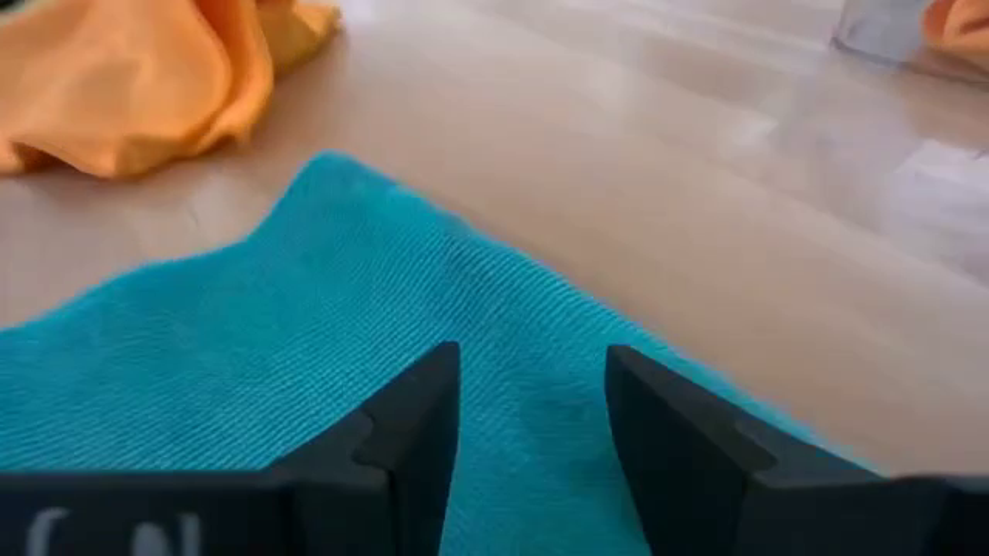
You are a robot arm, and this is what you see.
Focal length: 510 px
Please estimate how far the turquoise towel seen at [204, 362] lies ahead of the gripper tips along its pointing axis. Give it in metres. 0.034 m
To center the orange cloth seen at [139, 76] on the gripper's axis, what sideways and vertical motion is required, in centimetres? left by 18.2 cm and up by 6.3 cm
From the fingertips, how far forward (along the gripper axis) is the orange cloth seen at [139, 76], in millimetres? 163 mm
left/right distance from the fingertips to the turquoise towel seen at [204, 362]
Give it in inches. left by 3.8 in
